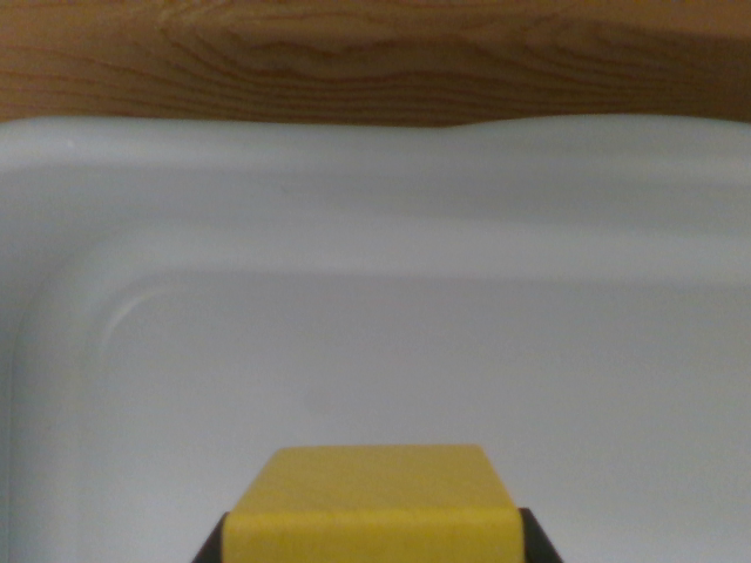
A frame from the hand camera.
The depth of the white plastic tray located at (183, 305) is 37 cm.
